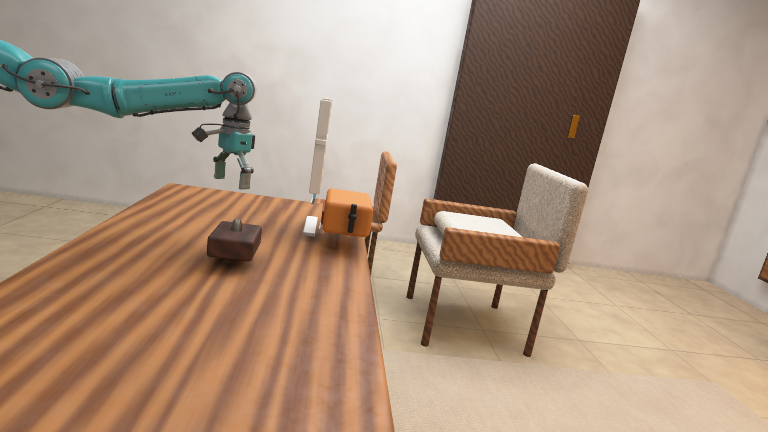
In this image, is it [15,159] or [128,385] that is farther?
[15,159]

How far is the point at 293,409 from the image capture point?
659 mm

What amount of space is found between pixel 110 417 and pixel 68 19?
12.452 feet

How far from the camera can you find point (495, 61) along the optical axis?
361.1cm

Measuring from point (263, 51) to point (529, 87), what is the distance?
2.045 meters

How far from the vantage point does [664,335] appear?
308.9 cm

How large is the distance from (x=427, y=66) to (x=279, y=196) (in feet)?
5.145

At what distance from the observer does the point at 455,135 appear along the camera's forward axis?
3.735 m

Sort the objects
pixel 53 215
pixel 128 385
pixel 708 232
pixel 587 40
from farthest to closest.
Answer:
pixel 708 232, pixel 587 40, pixel 53 215, pixel 128 385

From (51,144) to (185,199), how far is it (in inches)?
112.47

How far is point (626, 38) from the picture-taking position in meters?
3.651

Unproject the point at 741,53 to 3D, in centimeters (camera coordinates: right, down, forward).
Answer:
(293.0, -133.2, 391.4)

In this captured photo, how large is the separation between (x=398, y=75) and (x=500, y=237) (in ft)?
6.277

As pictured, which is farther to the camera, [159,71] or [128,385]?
[159,71]

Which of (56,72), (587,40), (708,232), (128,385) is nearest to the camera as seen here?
(128,385)

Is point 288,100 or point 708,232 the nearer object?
point 288,100

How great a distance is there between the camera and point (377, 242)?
3983 mm

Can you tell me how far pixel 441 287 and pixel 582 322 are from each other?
3.038 feet

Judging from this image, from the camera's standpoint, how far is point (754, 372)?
9.130ft

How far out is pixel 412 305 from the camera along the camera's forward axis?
2903mm

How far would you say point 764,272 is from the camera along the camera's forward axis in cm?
378.1

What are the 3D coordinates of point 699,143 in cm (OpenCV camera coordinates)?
(270.3, -62.1, 409.1)

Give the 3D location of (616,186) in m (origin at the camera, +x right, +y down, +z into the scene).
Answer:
(2.010, -0.255, 4.130)
